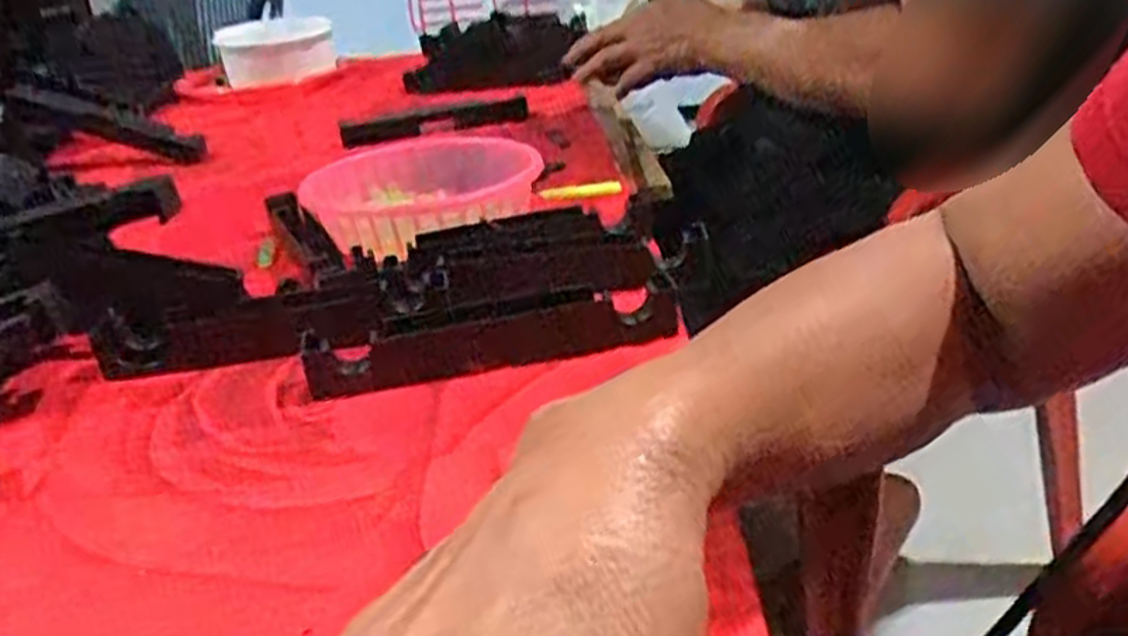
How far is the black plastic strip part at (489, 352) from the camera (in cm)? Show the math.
Edge pixels: (305, 376), (677, 312)
True span ≈ 20.1 cm
Apparent span = √((677 - 305)² + (376 - 312)²) = 377 px
Focal length ≈ 920 px
Distance = focal length × true span / apparent span = 920 × 20.1 / 377 = 49.1 cm
